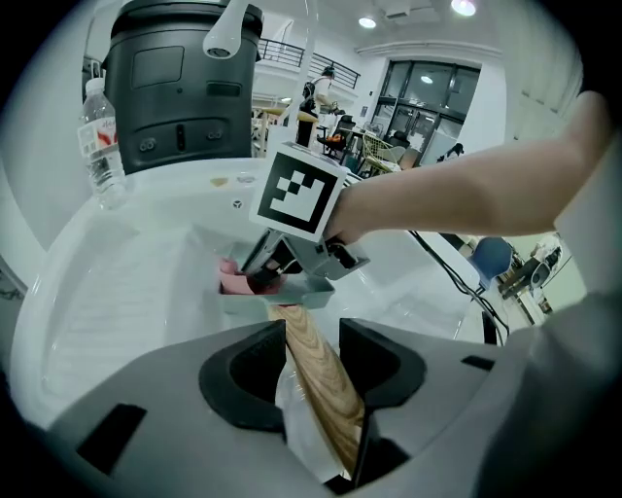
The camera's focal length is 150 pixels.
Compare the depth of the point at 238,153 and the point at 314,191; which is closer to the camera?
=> point at 314,191
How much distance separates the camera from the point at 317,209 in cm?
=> 12.1
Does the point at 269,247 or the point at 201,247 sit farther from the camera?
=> point at 201,247
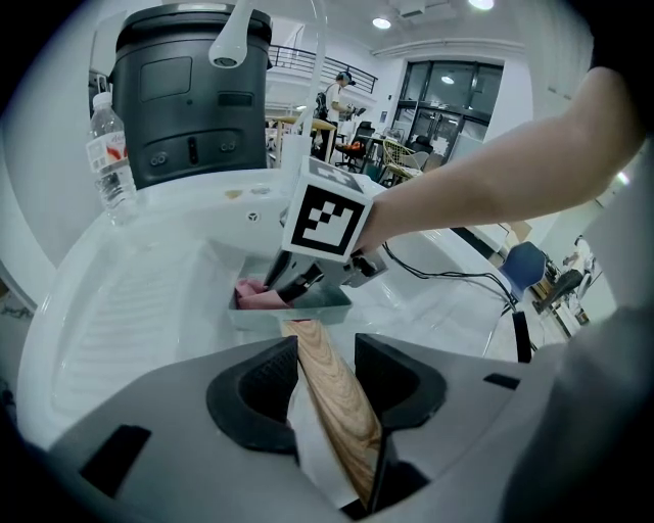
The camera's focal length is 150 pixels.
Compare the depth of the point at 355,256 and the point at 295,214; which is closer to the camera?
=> point at 295,214
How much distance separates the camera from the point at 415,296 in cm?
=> 27.6
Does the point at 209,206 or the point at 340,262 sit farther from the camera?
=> point at 209,206
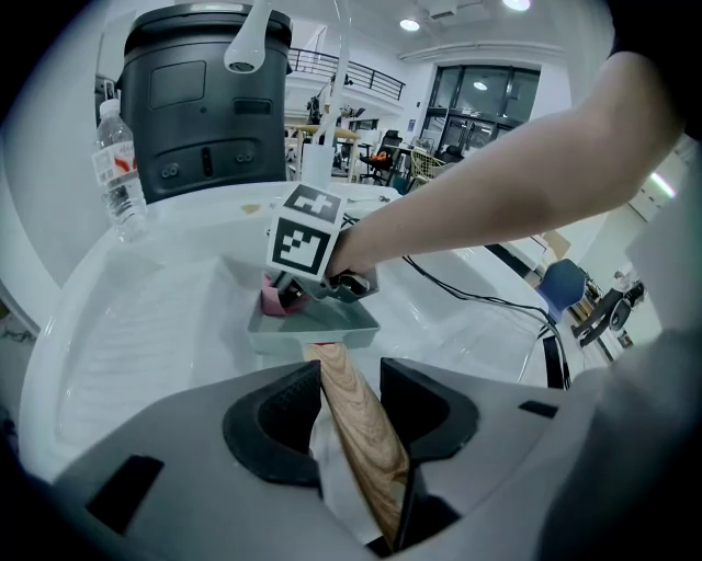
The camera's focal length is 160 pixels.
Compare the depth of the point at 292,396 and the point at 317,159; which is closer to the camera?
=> point at 292,396
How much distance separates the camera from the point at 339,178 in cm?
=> 101.2
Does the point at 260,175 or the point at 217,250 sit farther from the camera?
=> point at 260,175
